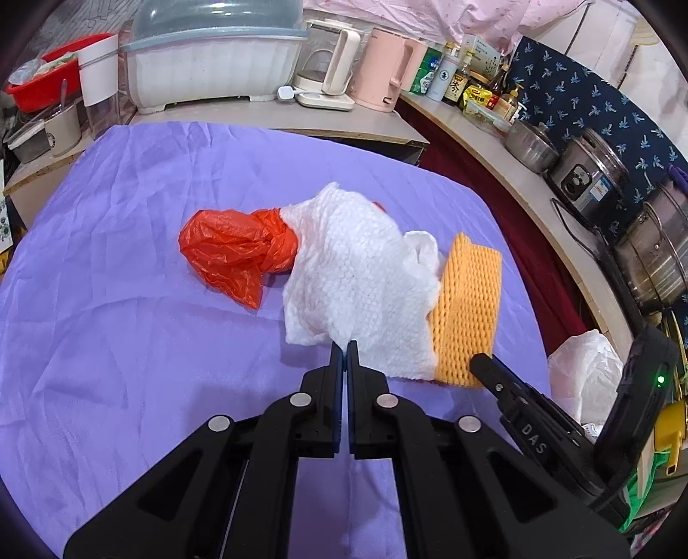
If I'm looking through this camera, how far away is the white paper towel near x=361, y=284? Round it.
Roughly 0.15 metres from the viewpoint.
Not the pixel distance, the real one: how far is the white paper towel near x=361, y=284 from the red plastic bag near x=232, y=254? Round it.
Best guess: 0.09 metres.
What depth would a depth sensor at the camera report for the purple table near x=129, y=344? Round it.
Around 0.14 metres.
